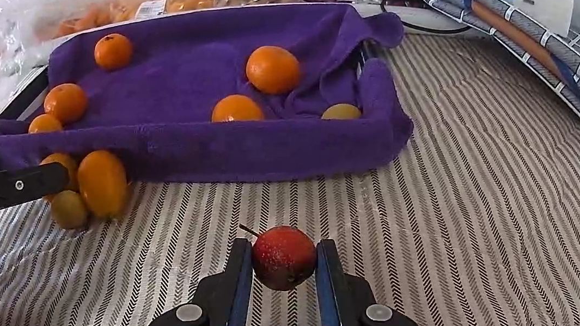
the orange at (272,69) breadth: 4.1 centimeters
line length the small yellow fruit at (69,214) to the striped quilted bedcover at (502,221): 25.4 centimeters
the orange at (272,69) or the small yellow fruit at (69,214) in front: the small yellow fruit
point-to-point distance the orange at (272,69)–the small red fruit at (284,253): 16.0 centimeters
